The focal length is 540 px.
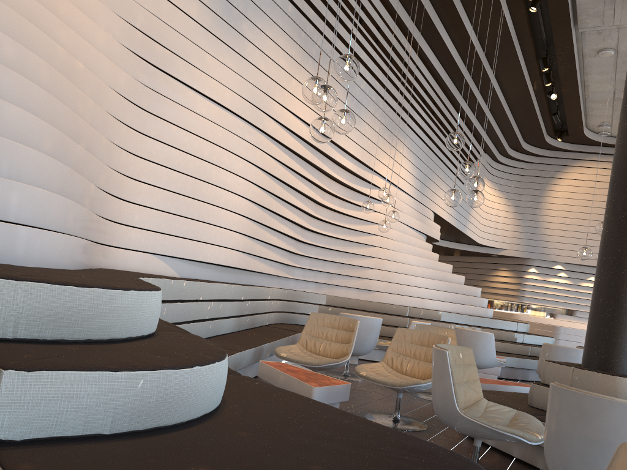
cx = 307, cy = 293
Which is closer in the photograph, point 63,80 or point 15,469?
point 15,469

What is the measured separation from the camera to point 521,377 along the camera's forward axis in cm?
863

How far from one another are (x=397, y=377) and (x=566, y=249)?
12.6m

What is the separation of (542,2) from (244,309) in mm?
7123

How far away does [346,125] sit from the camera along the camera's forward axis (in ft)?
11.9

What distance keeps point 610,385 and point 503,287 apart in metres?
13.5

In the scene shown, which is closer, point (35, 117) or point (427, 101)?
point (35, 117)

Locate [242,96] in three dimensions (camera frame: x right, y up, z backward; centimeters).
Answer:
(-62, 189, -517)

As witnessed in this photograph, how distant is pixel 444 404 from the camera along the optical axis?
3.12 m

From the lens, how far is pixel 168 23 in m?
4.27

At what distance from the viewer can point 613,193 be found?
3883mm

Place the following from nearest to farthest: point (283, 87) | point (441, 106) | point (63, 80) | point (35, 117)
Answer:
point (35, 117) < point (63, 80) < point (283, 87) < point (441, 106)

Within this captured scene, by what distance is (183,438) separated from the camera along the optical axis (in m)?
1.43

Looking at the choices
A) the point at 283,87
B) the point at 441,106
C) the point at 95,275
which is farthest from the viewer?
the point at 441,106

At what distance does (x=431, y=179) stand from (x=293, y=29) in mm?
5502

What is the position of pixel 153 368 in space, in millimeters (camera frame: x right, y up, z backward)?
(-402, -198, -1418)

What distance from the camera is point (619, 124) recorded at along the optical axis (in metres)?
3.95

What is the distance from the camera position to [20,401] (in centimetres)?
120

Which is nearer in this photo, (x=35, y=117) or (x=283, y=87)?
(x=35, y=117)

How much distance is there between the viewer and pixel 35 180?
98.1 inches

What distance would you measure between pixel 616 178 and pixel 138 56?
11.9 ft

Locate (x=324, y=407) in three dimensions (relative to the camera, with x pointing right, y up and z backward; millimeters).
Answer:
(64, -435, -2049)

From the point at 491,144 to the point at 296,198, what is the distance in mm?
9172
